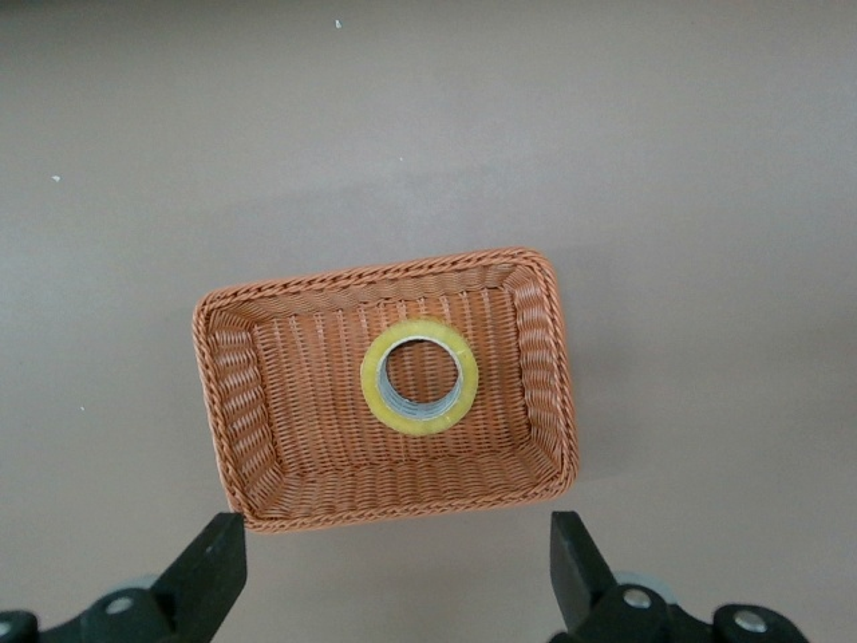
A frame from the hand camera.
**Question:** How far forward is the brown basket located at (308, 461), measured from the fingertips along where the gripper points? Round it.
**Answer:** Close to 38 cm.

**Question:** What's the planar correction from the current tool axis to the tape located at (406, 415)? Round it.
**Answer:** In gripper coordinates, pointing the fingers straight at the tape located at (406, 415) calls for a shift of 2 cm to the left and 5 cm down.

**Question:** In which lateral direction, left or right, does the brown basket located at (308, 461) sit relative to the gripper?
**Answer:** Left, I think.

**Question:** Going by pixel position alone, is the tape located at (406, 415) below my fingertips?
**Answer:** No.

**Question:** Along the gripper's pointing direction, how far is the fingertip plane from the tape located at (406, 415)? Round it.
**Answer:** 34 cm.

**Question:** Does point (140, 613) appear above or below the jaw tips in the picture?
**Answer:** Point (140, 613) appears below the jaw tips in the picture.

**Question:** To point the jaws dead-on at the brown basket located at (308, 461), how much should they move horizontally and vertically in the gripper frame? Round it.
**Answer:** The gripper should go 12 cm to the left and 12 cm down.

